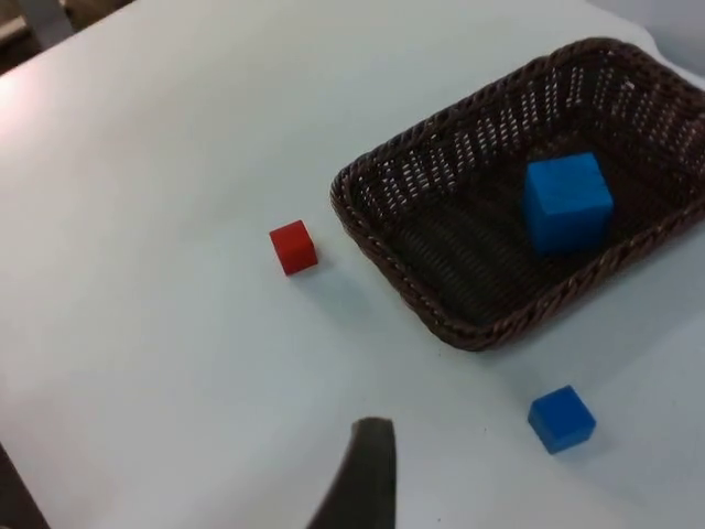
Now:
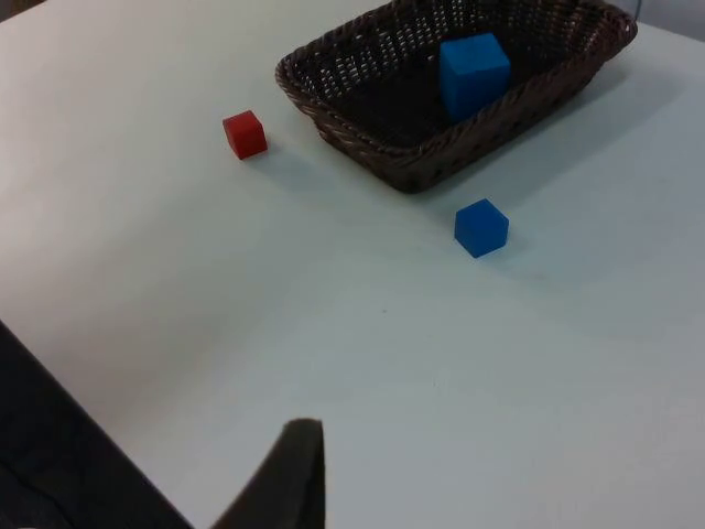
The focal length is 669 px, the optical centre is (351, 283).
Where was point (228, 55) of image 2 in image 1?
[282, 123]
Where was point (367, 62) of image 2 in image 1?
[438, 165]
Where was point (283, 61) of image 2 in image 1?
[340, 177]
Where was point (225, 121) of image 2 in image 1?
[273, 234]
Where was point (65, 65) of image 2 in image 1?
[104, 122]
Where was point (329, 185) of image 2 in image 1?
[385, 324]
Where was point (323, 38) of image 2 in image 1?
[389, 143]
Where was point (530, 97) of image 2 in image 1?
[634, 254]
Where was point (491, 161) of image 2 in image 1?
[578, 308]
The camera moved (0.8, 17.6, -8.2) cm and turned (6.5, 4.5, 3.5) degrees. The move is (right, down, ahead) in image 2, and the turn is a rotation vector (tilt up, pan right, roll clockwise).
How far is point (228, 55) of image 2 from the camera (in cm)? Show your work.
In image 1: (282, 123)
Lens distortion: small
Corrected for the turn = (282, 123) rotated by (-6.5, -4.5, -3.5) degrees = (223, 206)
Shift in y = 206 − 55 = 151 px
Pixels from centre = 206 − 283 = -77 px
Depth = (focal length × move down − pixels from centre × move ahead) ÷ shift = (669 × 17.6 − (-77) × (-8.2)) ÷ 151 = (11774.4 − 631.4) ÷ 151 = 11143 ÷ 151 = 73.8 cm
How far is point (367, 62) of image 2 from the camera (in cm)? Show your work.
In image 1: (438, 165)
Lens distortion: small
Corrected for the turn = (438, 165) rotated by (-6.5, -4.5, -3.5) degrees = (379, 239)
Shift in y = 239 − 62 = 177 px
Pixels from centre = 239 − 283 = -44 px
Depth = (focal length × move down − pixels from centre × move ahead) ÷ shift = (669 × 17.6 − (-44) × (-8.2)) ÷ 177 = (11774.4 − 360.8) ÷ 177 = 11413.6 ÷ 177 = 64.5 cm
